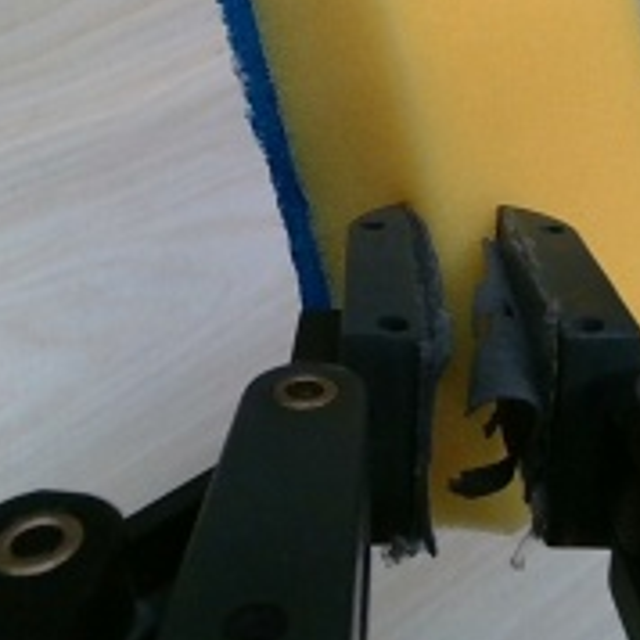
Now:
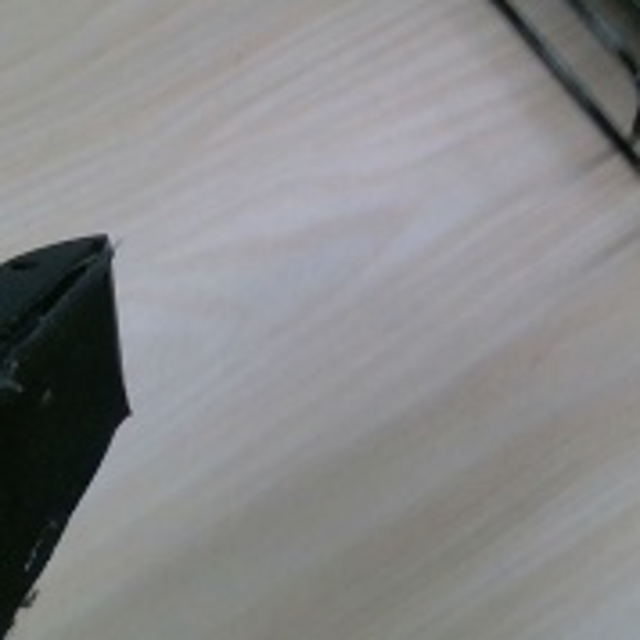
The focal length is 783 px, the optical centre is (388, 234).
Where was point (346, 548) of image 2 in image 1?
hidden
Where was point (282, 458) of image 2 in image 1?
hidden
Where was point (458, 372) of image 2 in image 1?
hidden
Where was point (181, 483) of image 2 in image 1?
[169, 435]
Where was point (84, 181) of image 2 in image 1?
[69, 152]
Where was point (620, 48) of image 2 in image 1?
hidden
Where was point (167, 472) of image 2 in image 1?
[155, 425]
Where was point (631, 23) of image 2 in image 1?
hidden
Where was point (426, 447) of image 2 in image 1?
hidden
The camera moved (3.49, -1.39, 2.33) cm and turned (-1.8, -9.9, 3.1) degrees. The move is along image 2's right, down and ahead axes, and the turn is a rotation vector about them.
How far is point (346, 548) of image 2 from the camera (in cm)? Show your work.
Match in image 1: hidden, so can't triangulate
Estimated depth ≈ 20.2 cm
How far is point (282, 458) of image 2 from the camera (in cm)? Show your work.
Match in image 1: hidden, so can't triangulate
Estimated depth ≈ 21.2 cm
